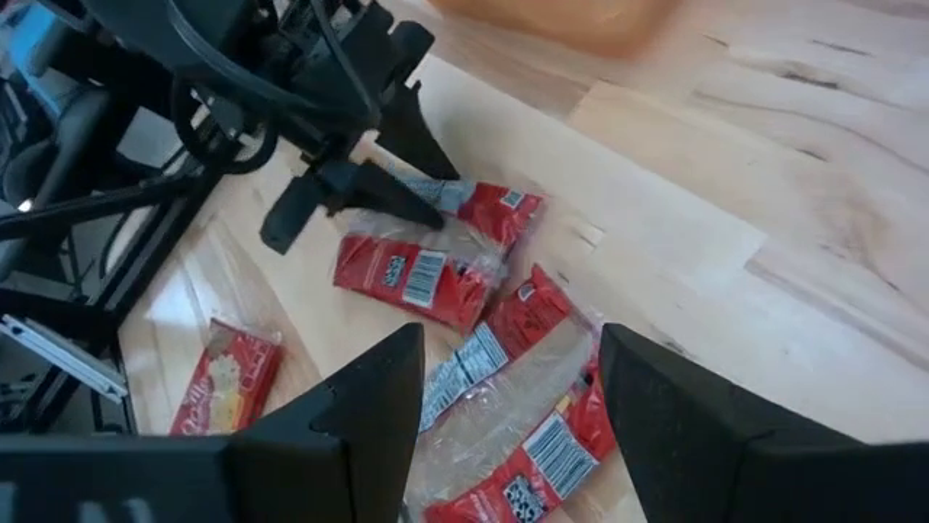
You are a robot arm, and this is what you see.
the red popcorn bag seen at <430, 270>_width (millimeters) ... 60
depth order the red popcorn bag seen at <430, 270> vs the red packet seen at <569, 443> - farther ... red popcorn bag
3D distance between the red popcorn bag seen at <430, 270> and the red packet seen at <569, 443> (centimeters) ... 15.1
